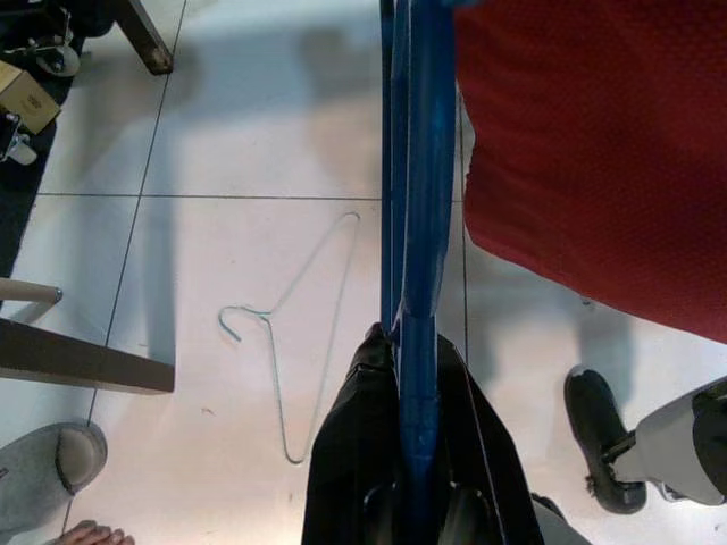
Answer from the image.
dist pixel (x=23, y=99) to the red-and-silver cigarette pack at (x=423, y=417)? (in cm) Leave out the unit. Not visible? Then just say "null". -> null
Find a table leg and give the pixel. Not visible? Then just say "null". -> (x=80, y=363)
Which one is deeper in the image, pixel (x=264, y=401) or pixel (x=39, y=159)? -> pixel (x=39, y=159)
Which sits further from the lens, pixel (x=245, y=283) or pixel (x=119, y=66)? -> pixel (x=119, y=66)
